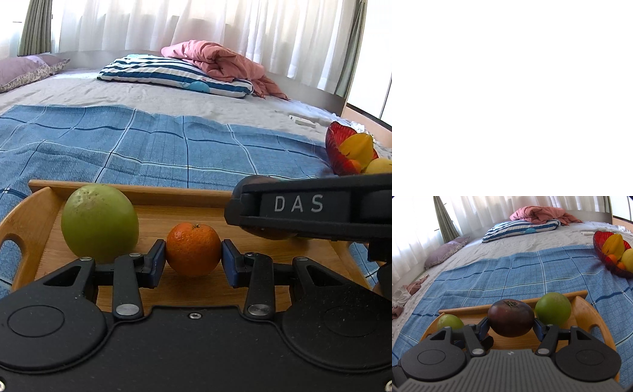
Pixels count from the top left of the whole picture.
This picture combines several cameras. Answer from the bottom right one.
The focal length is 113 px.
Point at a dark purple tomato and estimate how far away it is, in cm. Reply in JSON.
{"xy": [511, 317], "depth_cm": 11.4}
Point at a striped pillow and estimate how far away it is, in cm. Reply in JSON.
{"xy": [521, 229], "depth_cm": 81.4}
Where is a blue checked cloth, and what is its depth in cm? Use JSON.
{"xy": [512, 274], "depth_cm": 34.6}
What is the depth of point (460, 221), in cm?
127.0
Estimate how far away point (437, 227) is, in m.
1.156
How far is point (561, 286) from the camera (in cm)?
26.1
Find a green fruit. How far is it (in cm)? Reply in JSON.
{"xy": [553, 310], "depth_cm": 15.4}
